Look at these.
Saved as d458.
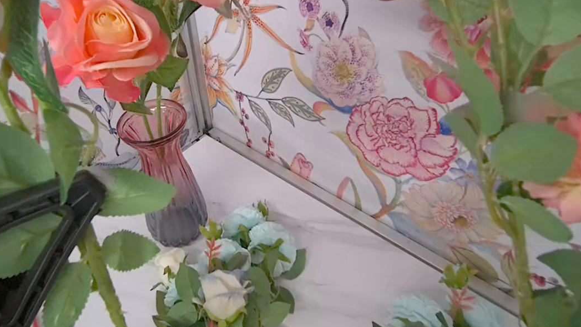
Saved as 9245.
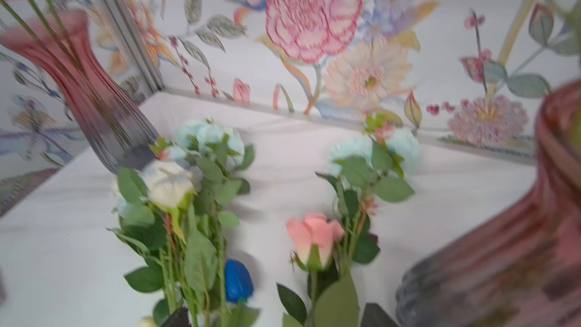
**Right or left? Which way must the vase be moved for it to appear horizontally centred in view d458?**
right

